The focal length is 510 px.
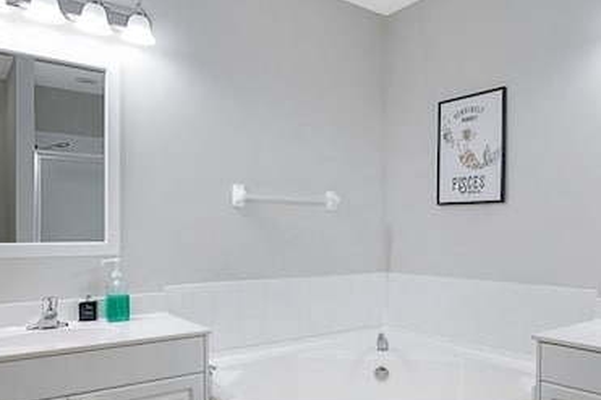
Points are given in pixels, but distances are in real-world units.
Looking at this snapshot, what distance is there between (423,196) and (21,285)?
2.02 metres

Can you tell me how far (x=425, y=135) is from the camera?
2.99m

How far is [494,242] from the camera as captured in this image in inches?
99.5

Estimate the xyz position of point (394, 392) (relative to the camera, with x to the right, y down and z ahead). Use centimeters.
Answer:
(50, 102, 259)

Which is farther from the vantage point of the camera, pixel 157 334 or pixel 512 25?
pixel 512 25

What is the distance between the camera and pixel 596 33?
215 cm

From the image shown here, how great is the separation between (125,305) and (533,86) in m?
2.14

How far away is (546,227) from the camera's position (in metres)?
2.29

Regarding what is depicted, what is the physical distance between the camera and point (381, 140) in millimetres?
3258

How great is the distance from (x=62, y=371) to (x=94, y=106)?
114cm

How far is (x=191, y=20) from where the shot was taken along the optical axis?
266 cm

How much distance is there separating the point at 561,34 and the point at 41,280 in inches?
99.1

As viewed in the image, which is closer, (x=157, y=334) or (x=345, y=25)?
(x=157, y=334)

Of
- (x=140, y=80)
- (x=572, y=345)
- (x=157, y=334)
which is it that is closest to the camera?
(x=572, y=345)

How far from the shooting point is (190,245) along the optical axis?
8.45ft

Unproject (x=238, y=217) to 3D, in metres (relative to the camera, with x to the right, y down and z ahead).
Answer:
(-0.31, 0.10, 2.72)

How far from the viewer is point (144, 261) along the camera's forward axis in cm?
245

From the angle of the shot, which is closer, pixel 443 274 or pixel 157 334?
pixel 157 334

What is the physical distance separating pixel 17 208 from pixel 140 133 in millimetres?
584

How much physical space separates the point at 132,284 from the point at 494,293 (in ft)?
5.74

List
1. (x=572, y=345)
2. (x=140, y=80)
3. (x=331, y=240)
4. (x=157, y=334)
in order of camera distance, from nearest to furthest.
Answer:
(x=572, y=345) < (x=157, y=334) < (x=140, y=80) < (x=331, y=240)

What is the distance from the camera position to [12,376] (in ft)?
5.72

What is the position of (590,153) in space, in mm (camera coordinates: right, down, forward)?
(1296, -213, 2136)
